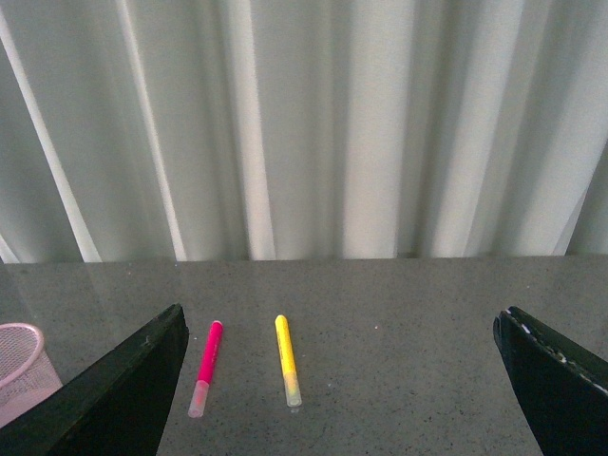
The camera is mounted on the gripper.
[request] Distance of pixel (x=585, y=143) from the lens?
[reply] ~54 cm.
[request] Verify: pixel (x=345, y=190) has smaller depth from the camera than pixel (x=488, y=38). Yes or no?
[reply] No.
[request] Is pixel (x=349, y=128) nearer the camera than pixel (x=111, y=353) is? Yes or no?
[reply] No.
